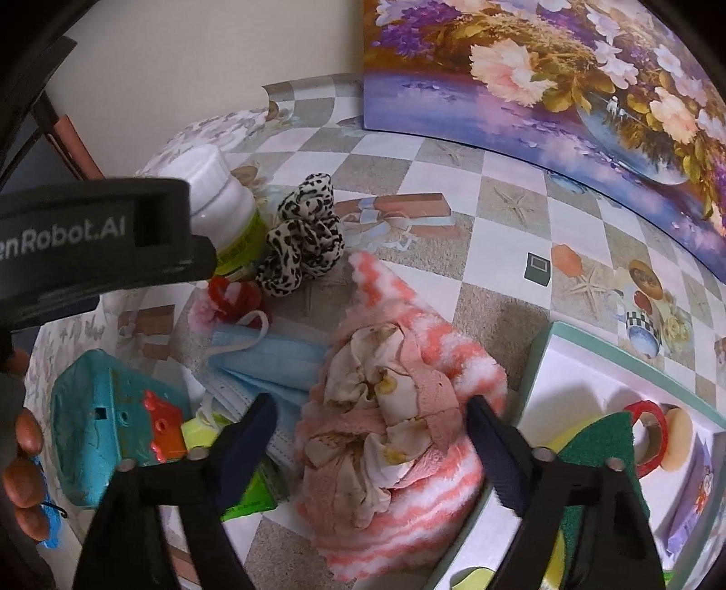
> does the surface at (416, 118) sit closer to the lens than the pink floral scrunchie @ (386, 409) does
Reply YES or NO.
NO
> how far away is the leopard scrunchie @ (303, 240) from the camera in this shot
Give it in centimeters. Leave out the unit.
15.3
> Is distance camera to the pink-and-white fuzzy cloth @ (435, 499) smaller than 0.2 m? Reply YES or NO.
YES
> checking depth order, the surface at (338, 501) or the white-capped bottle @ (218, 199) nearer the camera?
surface at (338, 501)
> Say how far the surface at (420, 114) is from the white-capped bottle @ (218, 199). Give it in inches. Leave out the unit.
9.3
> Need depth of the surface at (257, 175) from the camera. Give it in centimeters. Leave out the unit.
25.4
